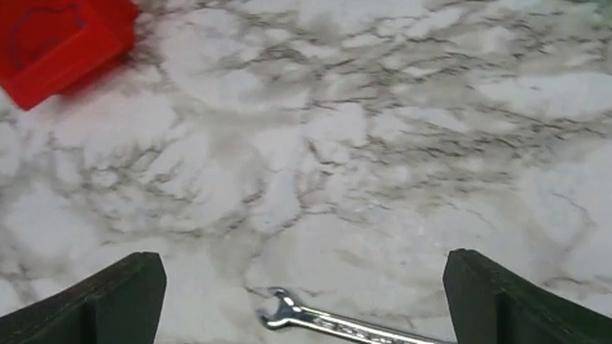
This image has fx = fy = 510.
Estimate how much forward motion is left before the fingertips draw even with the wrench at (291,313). Around 6 centimetres forward.
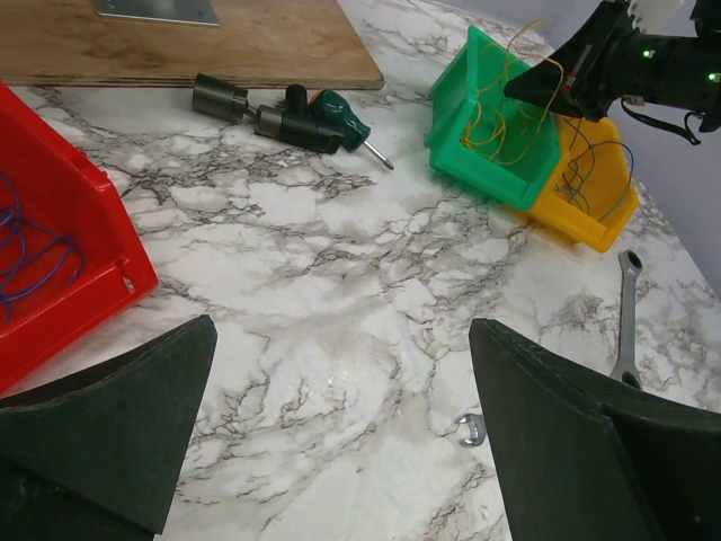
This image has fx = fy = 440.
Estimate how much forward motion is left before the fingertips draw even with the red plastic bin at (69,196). Around 10 centimetres forward.
